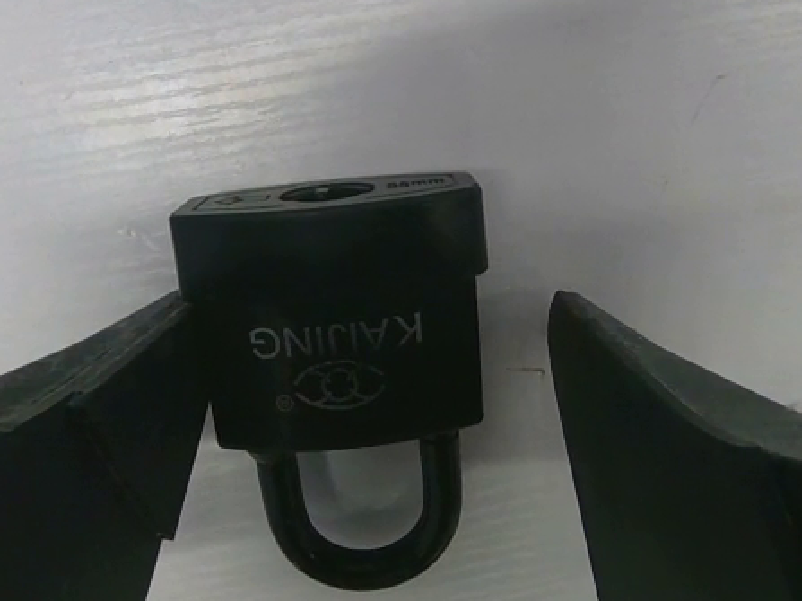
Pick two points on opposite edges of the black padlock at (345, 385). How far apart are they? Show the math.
Physical size ≈ 4.9 cm
Endpoints: (215, 399), (479, 371)
Apparent size = √((479 - 215)² + (399 - 371)²) = 265 px
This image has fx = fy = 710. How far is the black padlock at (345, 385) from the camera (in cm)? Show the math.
Depth = focal length × physical size / apparent size = 710 × 4.9 / 265 = 13.1 cm
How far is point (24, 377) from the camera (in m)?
0.09
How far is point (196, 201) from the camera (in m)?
0.14
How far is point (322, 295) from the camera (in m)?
0.12
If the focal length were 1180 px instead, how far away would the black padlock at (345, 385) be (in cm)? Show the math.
Depth = focal length × physical size / apparent size = 1180 × 4.9 / 265 = 21.8 cm
